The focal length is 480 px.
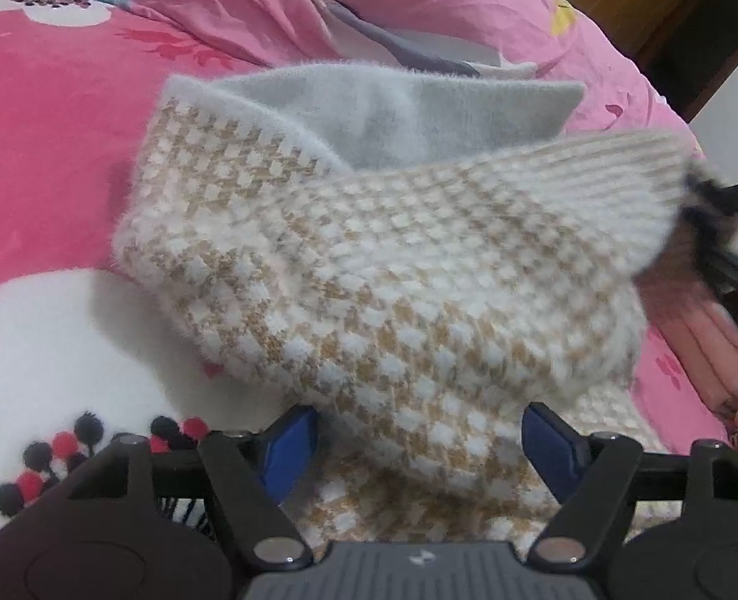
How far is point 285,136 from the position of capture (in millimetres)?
188

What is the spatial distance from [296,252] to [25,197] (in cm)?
16.1

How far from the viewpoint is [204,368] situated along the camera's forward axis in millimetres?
195

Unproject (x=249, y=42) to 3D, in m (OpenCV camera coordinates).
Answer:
(-0.148, -0.303, 0.496)

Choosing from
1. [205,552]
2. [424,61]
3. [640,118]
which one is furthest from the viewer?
[640,118]

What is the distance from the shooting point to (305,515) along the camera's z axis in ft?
0.450

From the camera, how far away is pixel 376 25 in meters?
0.510

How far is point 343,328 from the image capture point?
0.141 m

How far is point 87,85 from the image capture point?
0.292 m

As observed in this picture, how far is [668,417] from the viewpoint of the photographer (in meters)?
0.448

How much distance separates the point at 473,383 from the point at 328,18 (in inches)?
20.05

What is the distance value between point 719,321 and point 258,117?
0.723 m

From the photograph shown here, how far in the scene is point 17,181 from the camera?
0.636 ft

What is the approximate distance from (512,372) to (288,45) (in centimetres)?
51.3

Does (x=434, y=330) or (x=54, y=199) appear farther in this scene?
(x=54, y=199)

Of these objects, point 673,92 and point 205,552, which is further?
point 673,92

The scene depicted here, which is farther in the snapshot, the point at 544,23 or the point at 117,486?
the point at 544,23

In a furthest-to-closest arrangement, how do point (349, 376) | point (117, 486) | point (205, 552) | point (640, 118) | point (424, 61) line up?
point (640, 118) → point (424, 61) → point (349, 376) → point (117, 486) → point (205, 552)

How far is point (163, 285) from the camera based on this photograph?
153 mm

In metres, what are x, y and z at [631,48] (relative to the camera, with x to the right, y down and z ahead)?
(1.538, -1.526, 2.255)

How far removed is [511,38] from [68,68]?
18.97 inches

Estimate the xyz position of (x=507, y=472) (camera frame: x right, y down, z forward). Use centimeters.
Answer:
(4.3, 5.5, 14.0)

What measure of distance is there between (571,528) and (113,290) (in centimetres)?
19.9
